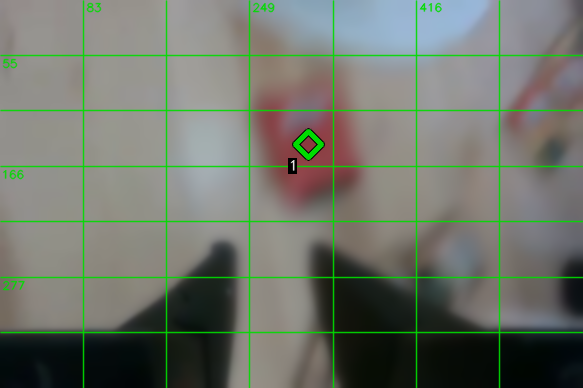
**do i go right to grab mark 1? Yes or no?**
Yes.

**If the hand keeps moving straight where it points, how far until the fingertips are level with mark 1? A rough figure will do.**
5 in.

